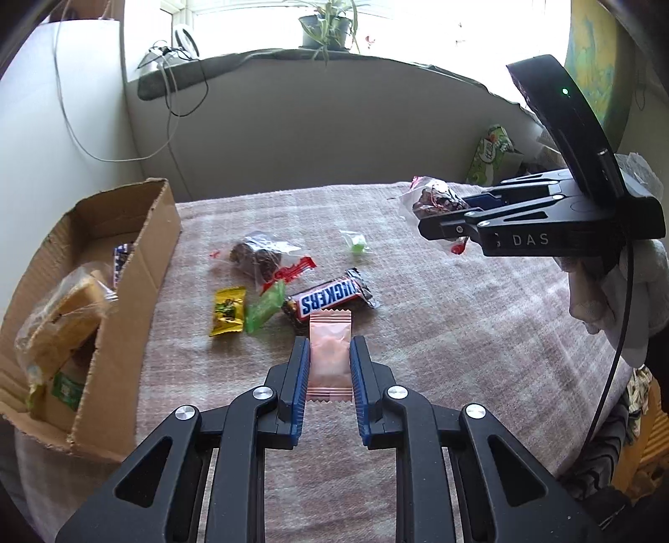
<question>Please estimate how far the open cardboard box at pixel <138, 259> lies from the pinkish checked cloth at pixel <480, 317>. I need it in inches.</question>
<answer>11.4</answer>
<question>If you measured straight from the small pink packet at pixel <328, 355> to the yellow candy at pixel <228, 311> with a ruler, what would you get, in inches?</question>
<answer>3.9</answer>
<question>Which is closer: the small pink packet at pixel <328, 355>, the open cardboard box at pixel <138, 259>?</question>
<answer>small pink packet</answer>
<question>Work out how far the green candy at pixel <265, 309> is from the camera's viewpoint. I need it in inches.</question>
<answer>6.9</answer>
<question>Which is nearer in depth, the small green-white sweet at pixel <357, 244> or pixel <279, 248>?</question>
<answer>pixel <279, 248></answer>
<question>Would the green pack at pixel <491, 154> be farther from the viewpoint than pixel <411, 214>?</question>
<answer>Yes</answer>
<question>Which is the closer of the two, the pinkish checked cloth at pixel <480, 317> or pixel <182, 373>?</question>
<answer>pixel <182, 373></answer>
